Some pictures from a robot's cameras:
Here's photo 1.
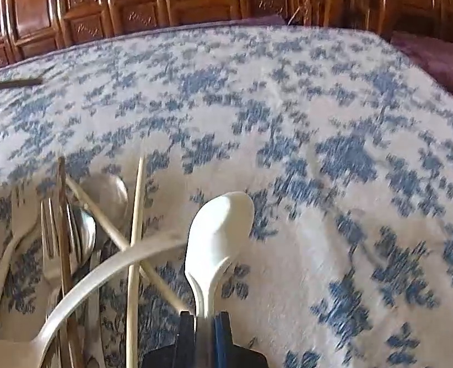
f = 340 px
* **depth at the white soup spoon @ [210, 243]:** 0.136 m
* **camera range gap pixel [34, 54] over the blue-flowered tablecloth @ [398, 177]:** 0.975 m
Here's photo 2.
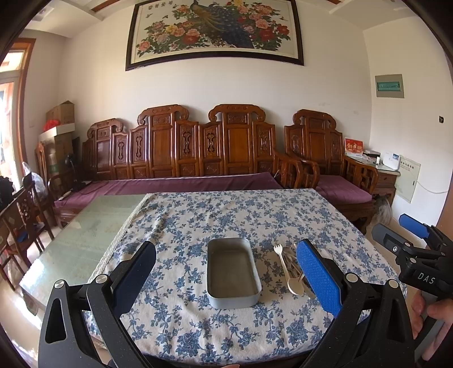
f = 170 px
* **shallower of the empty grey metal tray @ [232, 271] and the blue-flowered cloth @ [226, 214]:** the empty grey metal tray
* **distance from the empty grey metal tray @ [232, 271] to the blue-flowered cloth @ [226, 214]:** 0.307 m
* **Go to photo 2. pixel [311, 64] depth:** 1.273 m
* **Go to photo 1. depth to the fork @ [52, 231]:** 0.210 m
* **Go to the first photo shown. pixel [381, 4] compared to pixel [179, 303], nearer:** pixel [179, 303]
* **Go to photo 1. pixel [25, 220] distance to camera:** 0.223 m
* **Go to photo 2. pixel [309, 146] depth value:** 1.526 m
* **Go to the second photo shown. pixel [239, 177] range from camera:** 1.471 m
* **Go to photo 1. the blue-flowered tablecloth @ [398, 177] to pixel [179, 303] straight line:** 0.184 m
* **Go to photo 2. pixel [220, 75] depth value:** 1.343 m
